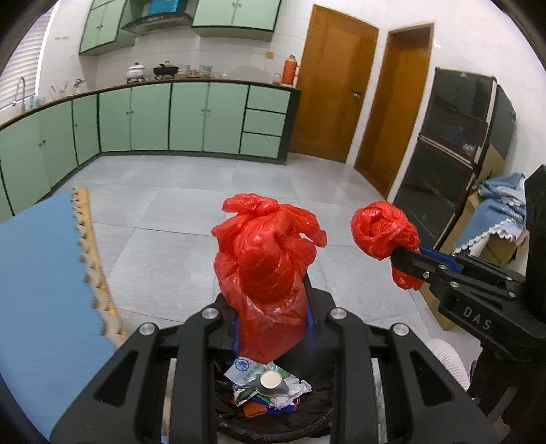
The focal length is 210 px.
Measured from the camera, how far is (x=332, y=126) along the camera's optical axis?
2397 mm

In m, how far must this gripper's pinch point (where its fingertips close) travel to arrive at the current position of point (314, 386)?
0.474

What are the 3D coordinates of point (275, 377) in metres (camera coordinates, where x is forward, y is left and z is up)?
(0.378, -0.001, -0.342)

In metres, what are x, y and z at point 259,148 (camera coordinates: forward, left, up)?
(1.938, 0.155, 0.732)

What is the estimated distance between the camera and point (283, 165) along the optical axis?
2.070 metres

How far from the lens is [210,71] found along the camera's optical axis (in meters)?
1.537

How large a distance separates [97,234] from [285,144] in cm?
174.0

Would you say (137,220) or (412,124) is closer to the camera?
(137,220)

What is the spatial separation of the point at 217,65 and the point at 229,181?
4.924 feet

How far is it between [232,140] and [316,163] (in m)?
1.042

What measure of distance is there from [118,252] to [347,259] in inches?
46.06

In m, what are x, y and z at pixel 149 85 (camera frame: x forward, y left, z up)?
(1.395, 1.183, 1.299)

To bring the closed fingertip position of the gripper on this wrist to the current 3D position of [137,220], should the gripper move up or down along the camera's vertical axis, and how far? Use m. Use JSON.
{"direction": "up", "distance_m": 0.053}

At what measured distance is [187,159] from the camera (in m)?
1.824

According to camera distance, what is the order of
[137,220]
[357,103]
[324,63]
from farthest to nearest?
[357,103] → [324,63] → [137,220]

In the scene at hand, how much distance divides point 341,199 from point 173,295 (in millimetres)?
1420

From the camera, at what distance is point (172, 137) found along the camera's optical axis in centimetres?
174.5

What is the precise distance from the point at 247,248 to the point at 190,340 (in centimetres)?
4.4

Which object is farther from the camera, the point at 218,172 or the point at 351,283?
the point at 218,172

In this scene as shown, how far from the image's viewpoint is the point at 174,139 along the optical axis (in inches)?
69.45

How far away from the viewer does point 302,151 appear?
255.9cm

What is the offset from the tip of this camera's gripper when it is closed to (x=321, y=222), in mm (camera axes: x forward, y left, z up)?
(1198, -297, 45)

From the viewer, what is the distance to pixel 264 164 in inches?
78.47

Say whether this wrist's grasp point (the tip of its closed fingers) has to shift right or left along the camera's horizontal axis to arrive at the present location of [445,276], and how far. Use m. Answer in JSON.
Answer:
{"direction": "right", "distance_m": 0.100}

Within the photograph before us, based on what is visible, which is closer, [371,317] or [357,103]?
[371,317]

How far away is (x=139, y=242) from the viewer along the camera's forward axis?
87.6 cm

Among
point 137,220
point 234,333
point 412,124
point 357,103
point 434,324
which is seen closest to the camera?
point 234,333
